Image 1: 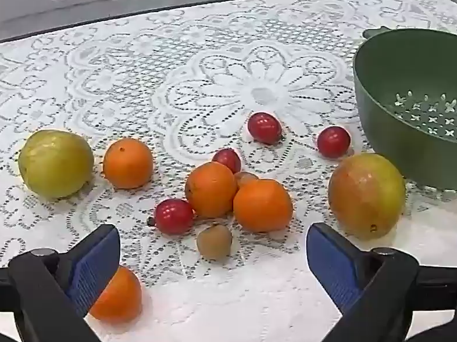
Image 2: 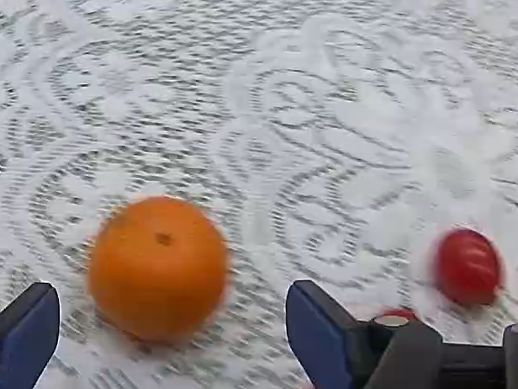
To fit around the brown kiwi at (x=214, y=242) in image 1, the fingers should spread 28 mm.
